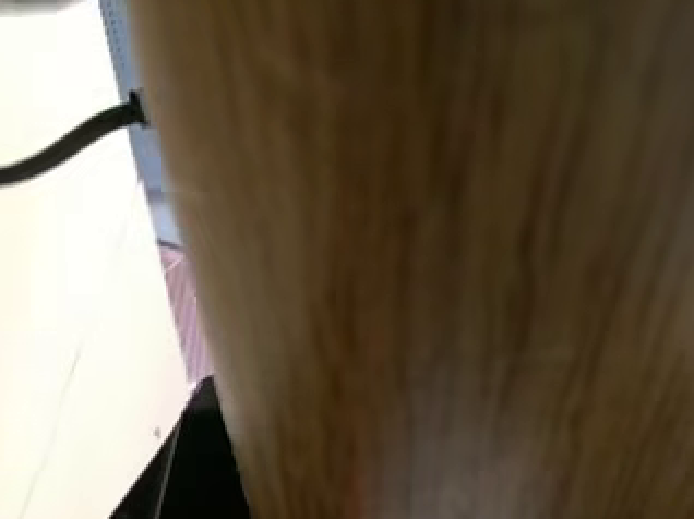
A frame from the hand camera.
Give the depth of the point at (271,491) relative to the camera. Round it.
0.06 m.
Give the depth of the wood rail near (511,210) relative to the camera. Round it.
0.04 m.
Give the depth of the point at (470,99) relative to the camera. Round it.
0.04 m.
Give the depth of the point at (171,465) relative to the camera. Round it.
0.07 m.
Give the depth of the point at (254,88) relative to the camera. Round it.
0.04 m.
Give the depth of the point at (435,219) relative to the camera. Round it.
0.04 m.
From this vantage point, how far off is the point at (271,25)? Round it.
0.04 m.
